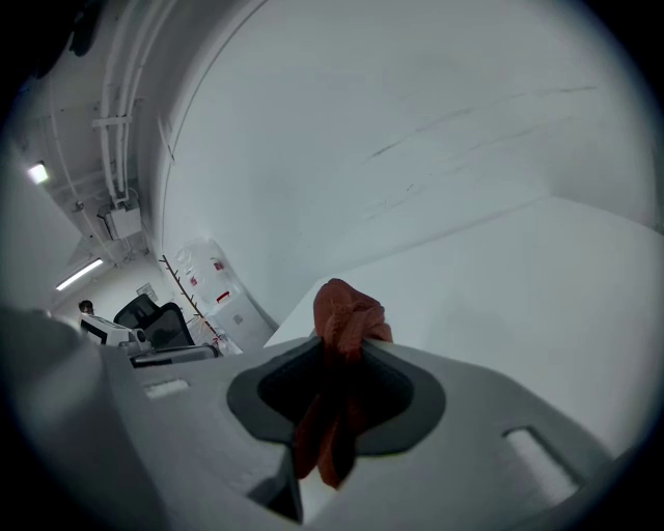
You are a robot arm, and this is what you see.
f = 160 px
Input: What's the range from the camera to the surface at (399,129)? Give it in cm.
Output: 36.6cm
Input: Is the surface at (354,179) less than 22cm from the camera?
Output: no
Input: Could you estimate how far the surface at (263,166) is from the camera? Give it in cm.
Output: 59.3cm
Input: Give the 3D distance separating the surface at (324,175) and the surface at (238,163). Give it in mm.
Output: 497mm
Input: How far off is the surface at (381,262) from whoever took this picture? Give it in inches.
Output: 20.4in
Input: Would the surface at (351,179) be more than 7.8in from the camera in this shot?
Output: yes
